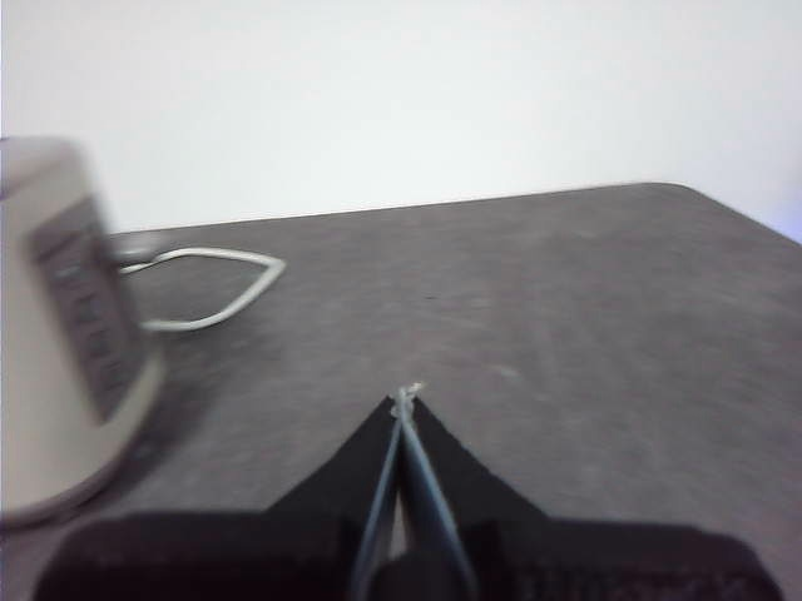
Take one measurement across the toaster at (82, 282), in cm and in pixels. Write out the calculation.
True size ≈ 18.6 cm
Edge pixels: (82, 154), (82, 501)
Size in the image = 501 - 154 = 347 px
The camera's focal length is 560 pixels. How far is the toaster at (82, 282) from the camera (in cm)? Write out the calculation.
Distance = focal length · true size / size in the image = 560 · 18.6 / 347 = 30.0 cm
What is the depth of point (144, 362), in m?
0.35
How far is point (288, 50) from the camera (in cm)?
65.3
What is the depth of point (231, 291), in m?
0.56
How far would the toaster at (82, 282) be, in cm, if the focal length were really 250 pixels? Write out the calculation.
Distance = focal length · true size / size in the image = 250 · 18.6 / 347 = 13.4 cm
